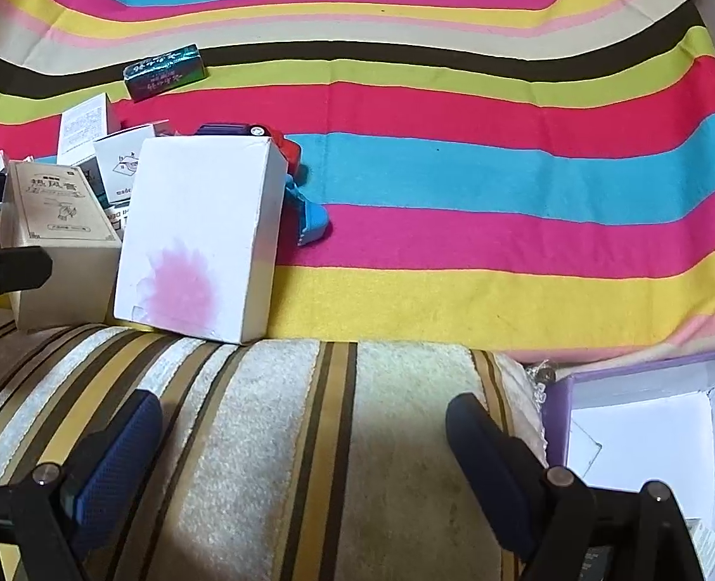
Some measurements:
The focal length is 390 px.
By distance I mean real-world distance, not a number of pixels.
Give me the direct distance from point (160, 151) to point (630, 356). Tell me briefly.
Around 27.4cm, point to point.
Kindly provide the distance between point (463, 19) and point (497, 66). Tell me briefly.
Roughly 11.5cm.
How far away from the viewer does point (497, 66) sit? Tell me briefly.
Its depth is about 32.1cm.
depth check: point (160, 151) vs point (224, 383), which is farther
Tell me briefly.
It would be point (160, 151).
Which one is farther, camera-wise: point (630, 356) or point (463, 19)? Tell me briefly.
The farther one is point (463, 19).
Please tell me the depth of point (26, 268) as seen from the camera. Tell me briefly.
Looks like 11.3cm.
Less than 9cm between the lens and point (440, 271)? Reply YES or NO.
NO
